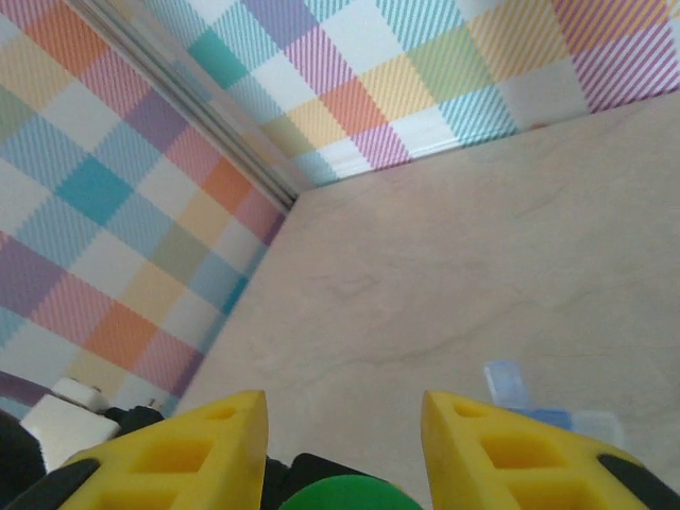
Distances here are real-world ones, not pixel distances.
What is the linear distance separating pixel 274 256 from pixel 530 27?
21.10 inches

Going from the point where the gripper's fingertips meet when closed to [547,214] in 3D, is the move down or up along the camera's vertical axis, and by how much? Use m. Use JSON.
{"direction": "up", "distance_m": 0.081}

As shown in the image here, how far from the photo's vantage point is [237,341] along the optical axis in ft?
2.268

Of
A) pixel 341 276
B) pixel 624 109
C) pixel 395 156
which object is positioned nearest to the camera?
pixel 624 109

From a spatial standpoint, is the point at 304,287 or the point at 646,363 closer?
the point at 646,363

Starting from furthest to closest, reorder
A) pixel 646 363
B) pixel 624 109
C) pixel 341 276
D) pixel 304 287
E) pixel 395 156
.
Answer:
1. pixel 395 156
2. pixel 304 287
3. pixel 341 276
4. pixel 624 109
5. pixel 646 363

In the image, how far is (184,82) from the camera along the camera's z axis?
0.775 m

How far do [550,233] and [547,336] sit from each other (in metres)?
0.121

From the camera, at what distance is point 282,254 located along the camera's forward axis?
781mm

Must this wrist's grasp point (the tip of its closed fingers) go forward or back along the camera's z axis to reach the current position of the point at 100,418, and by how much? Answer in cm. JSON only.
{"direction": "forward", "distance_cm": 3.0}

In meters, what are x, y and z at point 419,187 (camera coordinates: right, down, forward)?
(0.128, -0.105, 0.635)

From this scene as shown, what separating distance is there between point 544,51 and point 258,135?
52.4 cm

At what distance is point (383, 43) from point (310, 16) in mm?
107

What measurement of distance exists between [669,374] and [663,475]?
0.070 meters

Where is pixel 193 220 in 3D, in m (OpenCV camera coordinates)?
(-0.272, -0.069, 0.804)

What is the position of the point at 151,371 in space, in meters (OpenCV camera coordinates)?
(-0.323, 0.202, 0.731)

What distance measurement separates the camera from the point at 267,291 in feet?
2.396

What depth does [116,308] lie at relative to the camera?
698 millimetres

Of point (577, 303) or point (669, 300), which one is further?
point (577, 303)

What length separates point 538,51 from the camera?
1.563 ft

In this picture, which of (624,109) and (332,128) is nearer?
(624,109)

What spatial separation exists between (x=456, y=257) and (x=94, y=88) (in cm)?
64.7

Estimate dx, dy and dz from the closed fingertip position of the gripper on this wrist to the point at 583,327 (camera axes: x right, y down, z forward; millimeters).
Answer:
(211, 26, 261)

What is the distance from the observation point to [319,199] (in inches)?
32.44

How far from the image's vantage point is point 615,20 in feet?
1.384

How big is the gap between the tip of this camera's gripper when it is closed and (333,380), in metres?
0.422

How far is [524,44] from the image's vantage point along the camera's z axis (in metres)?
0.477
